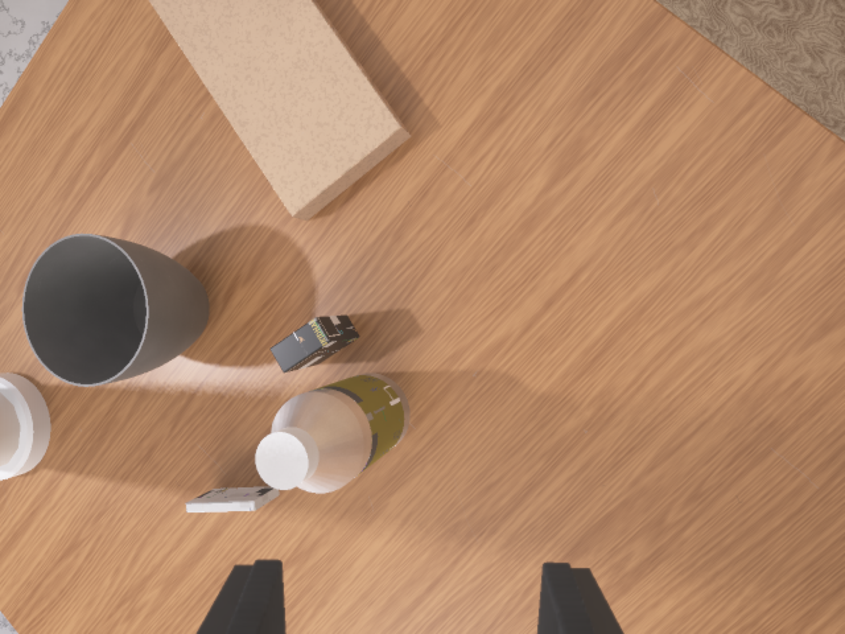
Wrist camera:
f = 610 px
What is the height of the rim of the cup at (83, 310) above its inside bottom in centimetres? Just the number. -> 8.5
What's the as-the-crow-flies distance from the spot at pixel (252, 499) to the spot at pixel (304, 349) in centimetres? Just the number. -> 12.3
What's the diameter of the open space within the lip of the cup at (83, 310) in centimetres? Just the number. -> 9.7
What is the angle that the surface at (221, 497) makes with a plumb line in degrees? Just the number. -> 2
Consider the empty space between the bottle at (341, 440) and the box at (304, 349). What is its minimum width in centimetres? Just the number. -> 2.2
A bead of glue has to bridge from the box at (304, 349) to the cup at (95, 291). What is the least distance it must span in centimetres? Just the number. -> 6.8
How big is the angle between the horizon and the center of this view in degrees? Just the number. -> 75
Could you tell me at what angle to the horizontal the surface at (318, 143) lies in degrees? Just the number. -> 0
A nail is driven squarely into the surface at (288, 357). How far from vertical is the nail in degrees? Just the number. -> 1
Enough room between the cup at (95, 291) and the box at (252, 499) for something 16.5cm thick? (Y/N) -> N.
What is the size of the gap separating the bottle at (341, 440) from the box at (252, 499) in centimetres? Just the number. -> 6.6
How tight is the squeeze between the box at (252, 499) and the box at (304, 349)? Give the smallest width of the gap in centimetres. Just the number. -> 10.0
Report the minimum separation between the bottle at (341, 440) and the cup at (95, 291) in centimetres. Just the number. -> 10.3
